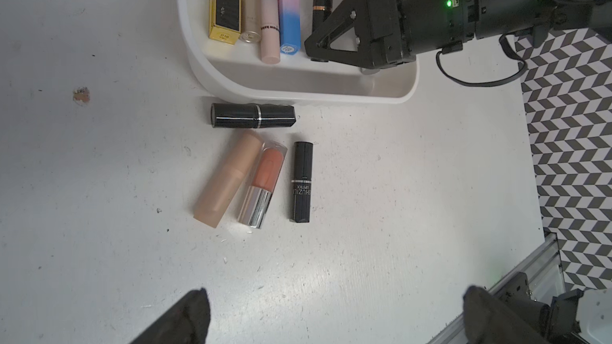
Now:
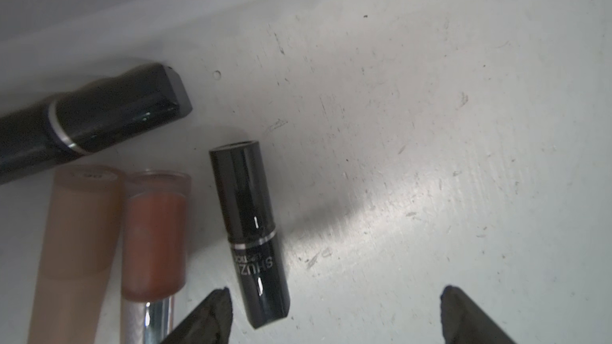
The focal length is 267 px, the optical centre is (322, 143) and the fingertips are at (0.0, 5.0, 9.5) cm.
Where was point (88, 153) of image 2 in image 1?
[259, 127]
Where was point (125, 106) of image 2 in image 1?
[281, 113]
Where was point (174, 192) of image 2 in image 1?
[280, 152]
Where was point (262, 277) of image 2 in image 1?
[305, 197]
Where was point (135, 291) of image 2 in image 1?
[259, 184]
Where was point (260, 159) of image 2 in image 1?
[312, 151]
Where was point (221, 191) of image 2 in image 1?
[296, 158]
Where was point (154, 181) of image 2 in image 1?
[274, 146]
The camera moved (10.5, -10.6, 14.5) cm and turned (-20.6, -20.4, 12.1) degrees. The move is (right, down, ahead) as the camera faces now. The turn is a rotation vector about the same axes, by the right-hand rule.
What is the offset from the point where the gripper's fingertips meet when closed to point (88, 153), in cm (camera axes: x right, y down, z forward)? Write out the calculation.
Match in image 1: (259, 127)
Lens distortion: small
Corrected for the turn = (259, 127) rotated by (20.6, 20.4, -12.1) degrees = (342, 30)
Disparity in x = 342 - 88 = 254 px
Pixels from centre = 342 - 322 = 20 px
Depth = (focal length * move right - pixels from centre * move ahead) / disparity = (267 * 10.5 - 20 * 14.5) / 254 = (2803.5 - 290) / 254 = 2513.5 / 254 = 9.9 cm
Right of the camera = (x - centre x) * depth / focal length = (88 - 322) * 9.9 / 267 = -8.7 cm
Down from the camera = (y - centre y) * depth / focal length = (153 - 143) * 9.9 / 267 = 0.4 cm
Offset = (right, down, depth) - fingertips = (-8.7, 0.4, 9.9) - (0.0, 5.0, 9.5) = (-8.7, -4.6, 0.4) cm
Is that point where the fingertips would close? no
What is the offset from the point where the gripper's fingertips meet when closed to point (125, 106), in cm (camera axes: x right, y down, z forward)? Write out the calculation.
Match in image 1: (281, 113)
Lens distortion: small
Corrected for the turn = (281, 113) rotated by (20.6, 20.4, -12.1) degrees = (361, 6)
Disparity in x = 361 - 125 = 236 px
Pixels from centre = 361 - 322 = 39 px
Depth = (focal length * move right - pixels from centre * move ahead) / disparity = (267 * 10.5 - 39 * 14.5) / 236 = (2803.5 - 565.5) / 236 = 2238 / 236 = 9.5 cm
Right of the camera = (x - centre x) * depth / focal length = (125 - 322) * 9.5 / 267 = -7.0 cm
Down from the camera = (y - centre y) * depth / focal length = (106 - 143) * 9.5 / 267 = -1.3 cm
Offset = (right, down, depth) - fingertips = (-7.0, -1.3, 9.5) - (0.0, 5.0, 9.5) = (-7.0, -6.3, 0.0) cm
Is that point where the fingertips would close? no
